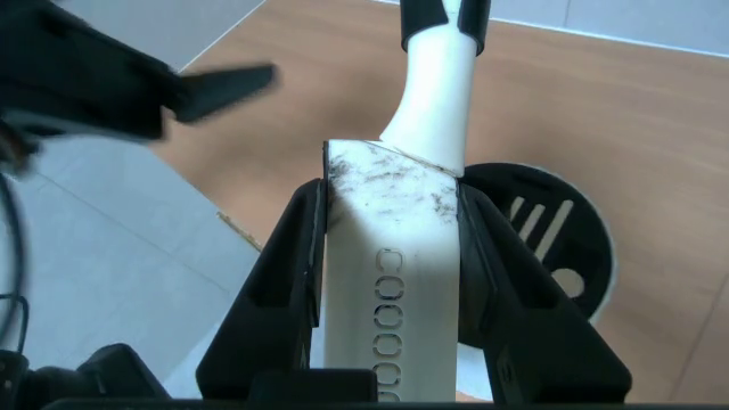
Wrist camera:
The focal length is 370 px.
1. How far into the scene is point <261, 267>, counting from the camera in cm? Leave out the unit.
8.9
2. Does the blade at <393, 273> or the holder at <555, 234> sit farther from the camera?
holder
3. How much distance separates the camera from point <385, 73> in cm? Leave out the unit.
72.1
4. Which lies at a shorter distance from the camera: point <382, 216> or point <709, 333>?
point <382, 216>
5. Who's farther from the camera here, point <133, 260> or point <562, 211>?
point <133, 260>
6. Need depth of point <152, 306> from the camera. Report lengths in cm. Leave out the unit.
122.5
7. Distance of the holder at <555, 234> relative to the blade at <393, 273> in cm? Leave out the unit.
18.4
